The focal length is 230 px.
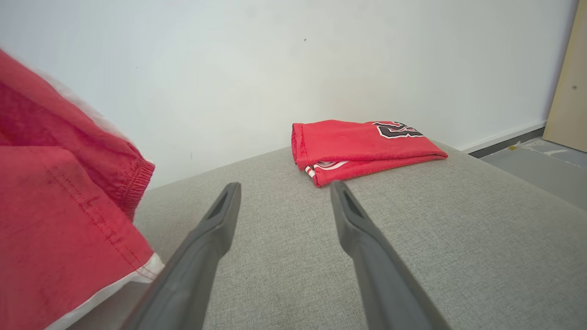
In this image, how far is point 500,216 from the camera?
224 millimetres

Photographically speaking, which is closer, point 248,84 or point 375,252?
point 375,252

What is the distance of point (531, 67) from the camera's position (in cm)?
71.6

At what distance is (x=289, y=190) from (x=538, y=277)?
0.27 m

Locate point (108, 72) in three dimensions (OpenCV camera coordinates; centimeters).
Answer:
(-43.7, -25.9, 50.6)

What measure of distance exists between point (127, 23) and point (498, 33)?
1.01 metres

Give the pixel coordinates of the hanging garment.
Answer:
[59, 219]

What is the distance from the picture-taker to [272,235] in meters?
0.26

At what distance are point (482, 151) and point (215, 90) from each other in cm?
95.1

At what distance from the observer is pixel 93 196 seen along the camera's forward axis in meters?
0.17

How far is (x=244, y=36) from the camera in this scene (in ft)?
1.75

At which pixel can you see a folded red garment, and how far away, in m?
(362, 142), 0.357 m

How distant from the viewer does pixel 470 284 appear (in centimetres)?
17.7

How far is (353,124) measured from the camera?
400 mm

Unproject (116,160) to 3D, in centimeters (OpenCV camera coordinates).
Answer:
(-16.2, -1.9, 19.8)

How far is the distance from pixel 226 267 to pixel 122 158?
14.6 cm

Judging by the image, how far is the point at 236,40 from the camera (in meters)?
0.53

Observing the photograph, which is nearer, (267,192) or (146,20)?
(267,192)

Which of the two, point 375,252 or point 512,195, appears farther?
point 512,195
